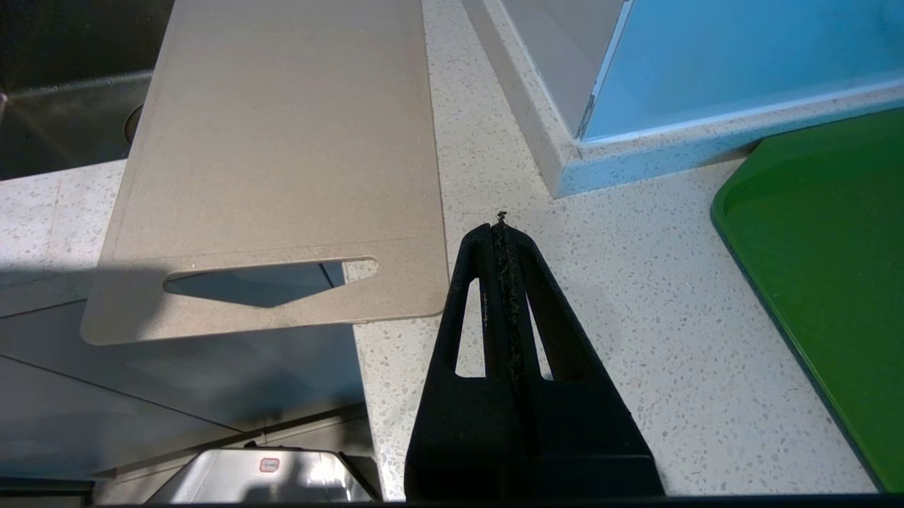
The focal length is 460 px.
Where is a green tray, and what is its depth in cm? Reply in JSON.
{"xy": [825, 282], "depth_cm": 33.6}
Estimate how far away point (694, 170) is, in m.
0.384
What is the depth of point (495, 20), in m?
0.402
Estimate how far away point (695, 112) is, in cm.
34.3
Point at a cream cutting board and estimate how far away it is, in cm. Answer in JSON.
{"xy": [283, 142], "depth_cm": 38.6}
